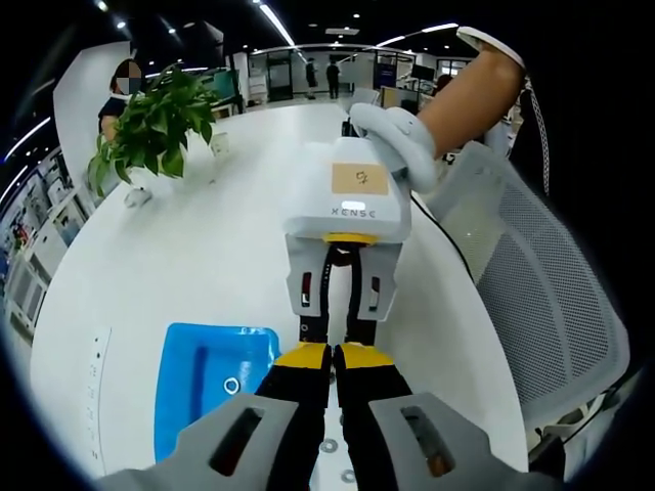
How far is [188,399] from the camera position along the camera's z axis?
14.7 centimetres

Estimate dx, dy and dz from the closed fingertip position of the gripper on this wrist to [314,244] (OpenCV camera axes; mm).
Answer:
(-16, -60, 41)

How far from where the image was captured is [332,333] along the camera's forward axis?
22.3 cm

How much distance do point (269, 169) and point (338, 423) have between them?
542 millimetres

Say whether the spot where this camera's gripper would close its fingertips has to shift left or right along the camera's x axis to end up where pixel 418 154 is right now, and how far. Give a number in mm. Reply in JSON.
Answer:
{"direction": "right", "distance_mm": 38}

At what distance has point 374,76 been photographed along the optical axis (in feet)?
15.056

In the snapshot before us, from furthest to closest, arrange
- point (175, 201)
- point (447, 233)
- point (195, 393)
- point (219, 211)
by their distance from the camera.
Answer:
point (175, 201), point (219, 211), point (447, 233), point (195, 393)

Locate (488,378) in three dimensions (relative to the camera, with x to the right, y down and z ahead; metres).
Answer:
(0.178, 0.151, 0.164)

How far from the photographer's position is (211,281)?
27.1 cm

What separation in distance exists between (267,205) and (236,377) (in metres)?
0.310

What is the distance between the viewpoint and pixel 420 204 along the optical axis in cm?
39.5

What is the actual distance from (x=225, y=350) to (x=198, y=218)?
0.969ft

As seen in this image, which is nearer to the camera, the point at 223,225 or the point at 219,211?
the point at 223,225

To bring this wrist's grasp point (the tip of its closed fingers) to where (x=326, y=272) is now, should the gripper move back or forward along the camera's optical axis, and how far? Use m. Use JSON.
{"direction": "forward", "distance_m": 0.047}

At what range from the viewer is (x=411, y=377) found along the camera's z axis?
18.2cm

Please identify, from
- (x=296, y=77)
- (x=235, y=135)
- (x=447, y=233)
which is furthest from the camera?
(x=296, y=77)

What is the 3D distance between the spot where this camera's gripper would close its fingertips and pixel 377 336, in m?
0.120

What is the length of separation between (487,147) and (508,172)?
0.189 feet

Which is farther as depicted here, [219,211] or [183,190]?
[183,190]

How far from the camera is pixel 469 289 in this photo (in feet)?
0.832

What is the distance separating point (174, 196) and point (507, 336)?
0.757 metres

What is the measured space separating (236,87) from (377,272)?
1814 mm

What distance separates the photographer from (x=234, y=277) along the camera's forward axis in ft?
0.910

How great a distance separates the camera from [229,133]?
87.6 cm

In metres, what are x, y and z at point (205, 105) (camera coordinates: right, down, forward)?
(-0.287, -0.317, 0.348)

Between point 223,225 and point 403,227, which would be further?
point 223,225

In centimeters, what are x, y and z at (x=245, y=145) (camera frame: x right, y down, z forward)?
(-32.2, -37.1, 68.9)
